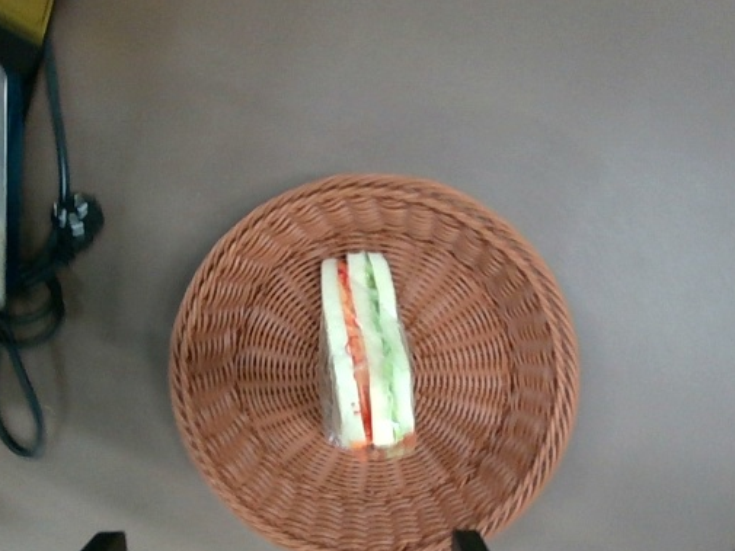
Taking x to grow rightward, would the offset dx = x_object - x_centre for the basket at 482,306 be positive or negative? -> positive
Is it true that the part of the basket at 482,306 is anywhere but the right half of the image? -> no
